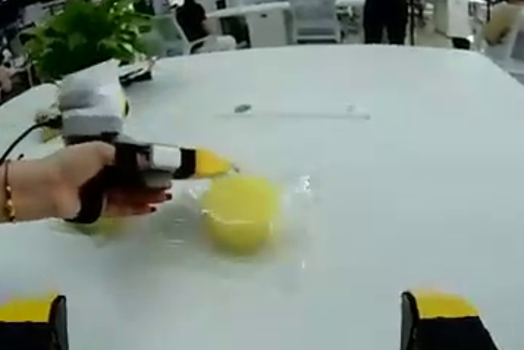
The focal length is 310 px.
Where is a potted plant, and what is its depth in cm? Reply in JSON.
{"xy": [88, 50], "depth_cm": 69.4}
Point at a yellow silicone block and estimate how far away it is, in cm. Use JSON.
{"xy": [242, 212], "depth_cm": 28.4}
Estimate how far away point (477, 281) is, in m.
0.195
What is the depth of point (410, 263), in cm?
23.6
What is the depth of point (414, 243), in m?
0.253
